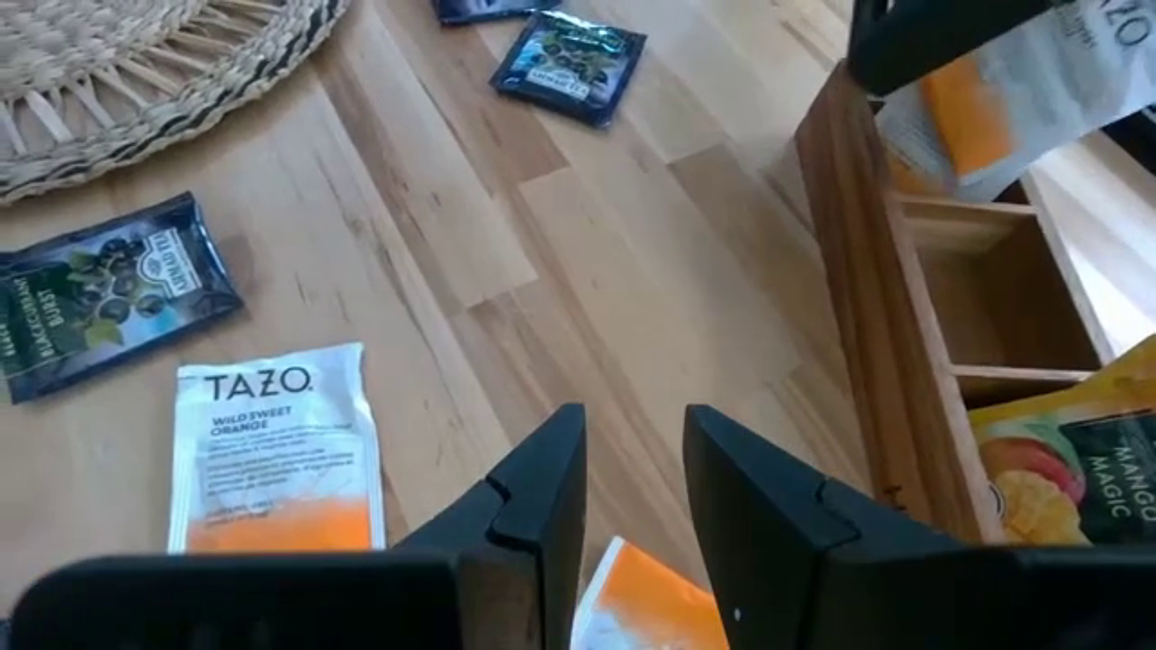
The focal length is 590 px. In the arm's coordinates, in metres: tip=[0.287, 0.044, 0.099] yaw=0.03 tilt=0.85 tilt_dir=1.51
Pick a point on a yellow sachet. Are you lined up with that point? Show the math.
Yellow sachet: pixel (1066, 479)
Going straight down, the gripper lands at: (589, 529)
Error right in the image ≈ 0.156 m
Error up in the image ≈ 0.011 m
Image right, in the arm's axes = (cos(yaw), sin(yaw)) = (cos(0.03), sin(0.03)) = (1.000, 0.030)
Image up, in the arm's axes = (-sin(yaw), cos(yaw)) = (-0.030, 1.000)
Move = error right × image right + error up × image up = 0.156 × (1.000, 0.030) + 0.011 × (-0.030, 1.000) = (0.156, 0.016) m
Goal = tip + move = (0.287, 0.044) + (0.156, 0.016) = (0.443, 0.060) m
Length of the move = √(0.156² + 0.016²) = 0.157 m
Lined up (within 0.02 m)? 0.157 ≥ 0.02, so no
